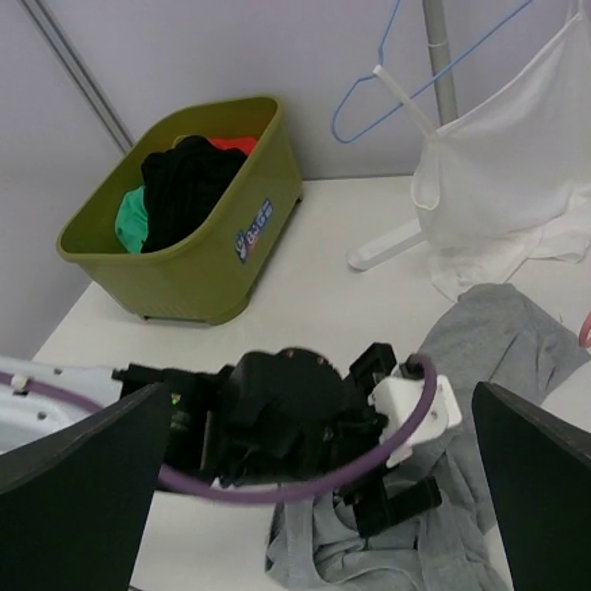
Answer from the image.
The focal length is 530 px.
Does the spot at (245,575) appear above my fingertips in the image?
No.
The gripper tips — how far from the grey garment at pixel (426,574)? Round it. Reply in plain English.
Roughly 38 cm.
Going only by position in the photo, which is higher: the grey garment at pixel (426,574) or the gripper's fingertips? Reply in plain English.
In the photo, the gripper's fingertips appear higher than the grey garment at pixel (426,574).
